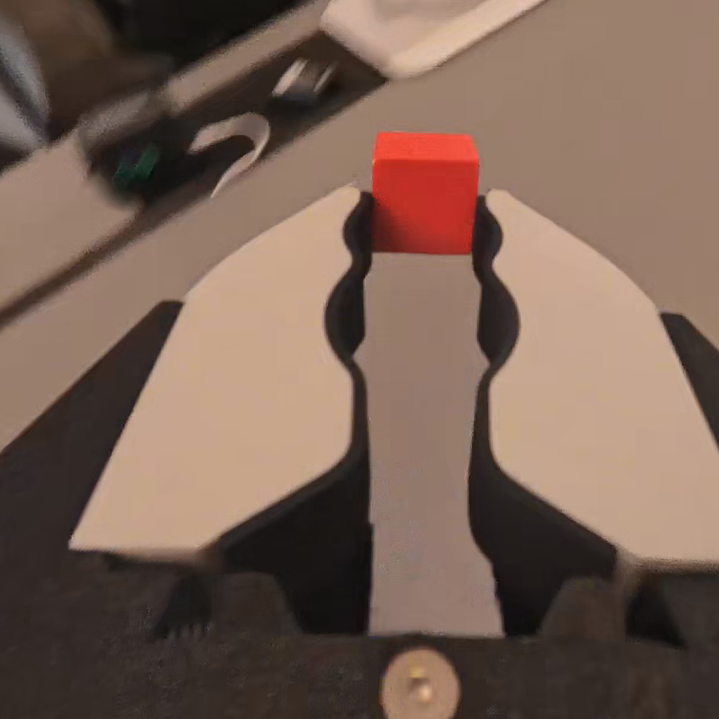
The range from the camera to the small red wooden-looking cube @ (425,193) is 12.4 centimetres.
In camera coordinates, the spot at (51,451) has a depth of 7.9 centimetres.
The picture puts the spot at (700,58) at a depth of 43.9 centimetres.
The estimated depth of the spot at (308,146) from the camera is 50.6 centimetres.
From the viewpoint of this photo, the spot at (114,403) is 8.3 centimetres away.
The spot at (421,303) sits 40.3 centimetres from the camera.
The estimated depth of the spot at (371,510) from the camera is 35.0 centimetres.
